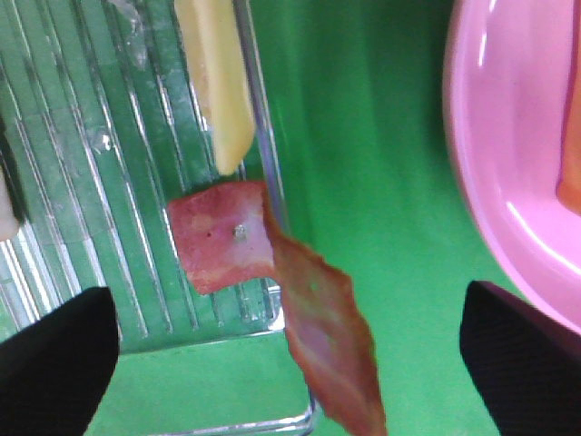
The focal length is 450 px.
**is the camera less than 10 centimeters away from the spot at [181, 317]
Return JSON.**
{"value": false}

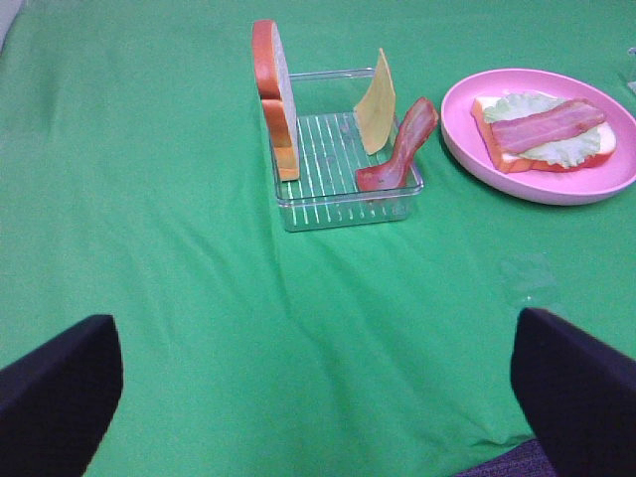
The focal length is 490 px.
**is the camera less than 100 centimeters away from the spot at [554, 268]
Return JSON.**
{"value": true}

